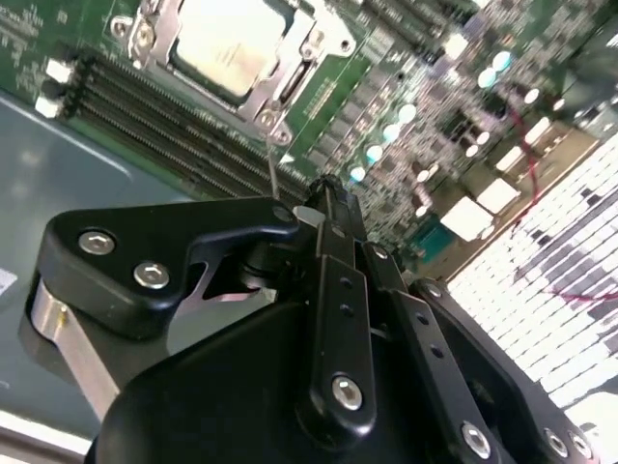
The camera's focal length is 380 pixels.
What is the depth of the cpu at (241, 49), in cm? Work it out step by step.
Physical span ≈ 4.8 cm
Opposite edges: (178, 33), (277, 59)
Span in pixels = √((277 - 178)² + (59 - 33)²) = 102 px
Distance from the camera = focal length · physical span / span in pixels = 380 · 4.8 / 102 = 17.9 cm
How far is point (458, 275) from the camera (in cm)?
21.2
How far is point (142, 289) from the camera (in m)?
0.070
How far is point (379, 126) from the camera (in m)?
0.208
